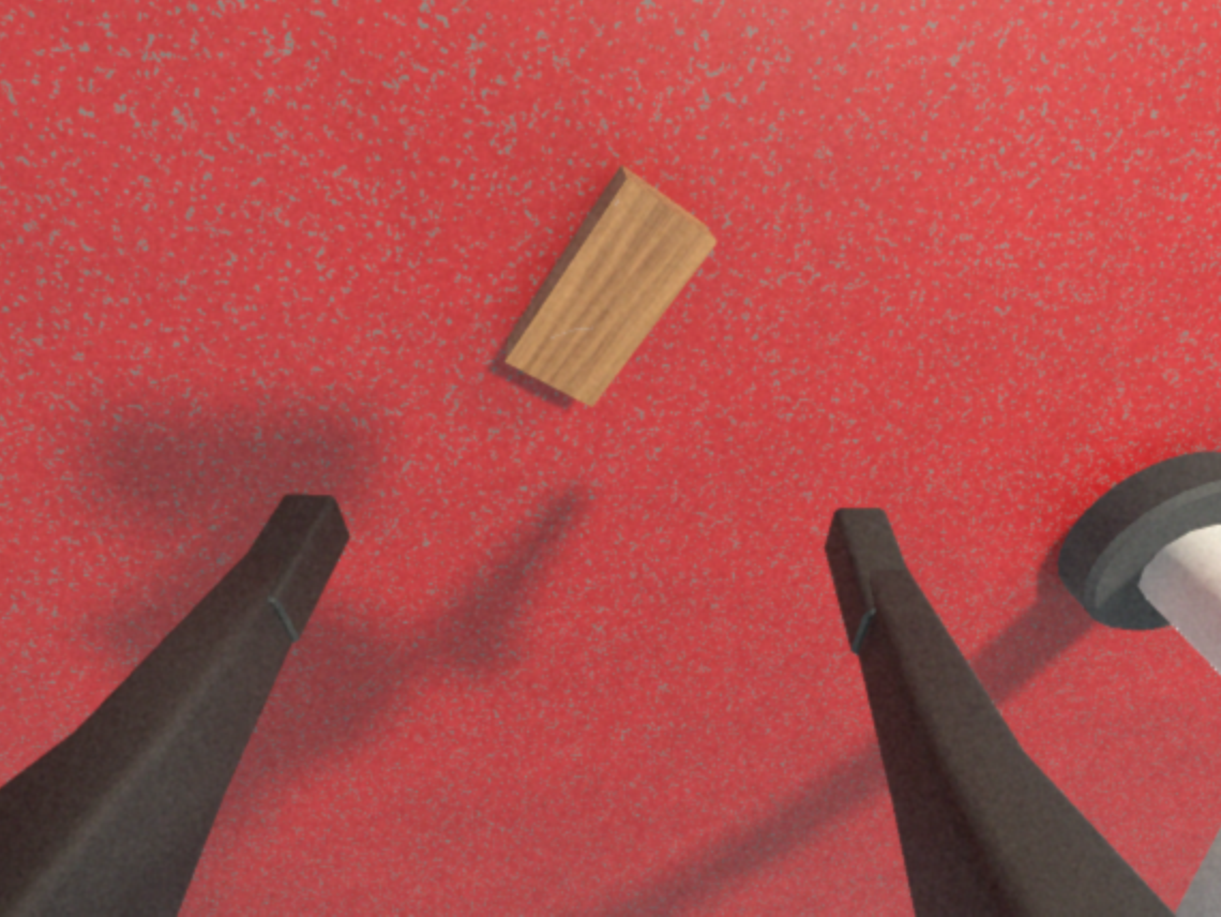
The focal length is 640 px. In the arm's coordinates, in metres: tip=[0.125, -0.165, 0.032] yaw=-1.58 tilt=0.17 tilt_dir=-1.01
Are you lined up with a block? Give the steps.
Block: pixel (609, 288)
Where the gripper would land: (574, 330)
Gap right in the picture ≈ 0.010 m
Gap up in the picture ≈ 0.012 m
Picture right, in the arm's axes = (cos(yaw), sin(yaw)) = (cos(-1.58), sin(-1.58)) = (-0.009, -1.000)
Picture up, in the arm's axes = (-sin(yaw), cos(yaw)) = (1.000, -0.009)
Move = gap right × picture right + gap up × picture up = 0.010 × (-0.009, -1.000) + 0.012 × (1.000, -0.009) = (0.012, -0.010) m
Target = tip + move = (0.125, -0.165) + (0.012, -0.010) = (0.137, -0.175) m
Distance to move = √(0.012² + (-0.010)²) = 0.016 m
Lined up (within 0.02 m)? 0.016 < 0.02, so yes
